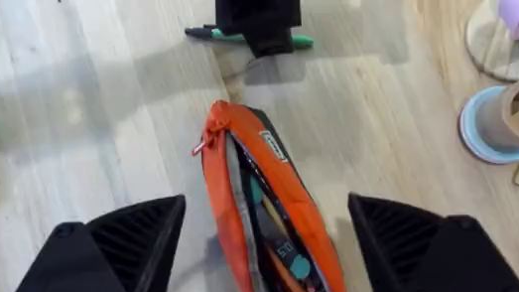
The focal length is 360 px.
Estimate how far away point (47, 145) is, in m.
0.410
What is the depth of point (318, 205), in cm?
38.6
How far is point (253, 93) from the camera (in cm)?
40.6
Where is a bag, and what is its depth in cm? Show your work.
Pixel: (279, 249)
Edge pixels: (219, 238), (311, 199)
Span in pixels = √((311 - 219)² + (238 - 199)²) = 100 px
True span ≈ 8.9 cm
Distance from the camera = focal length · true span / span in pixels = 360 · 8.9 / 100 = 32.0 cm
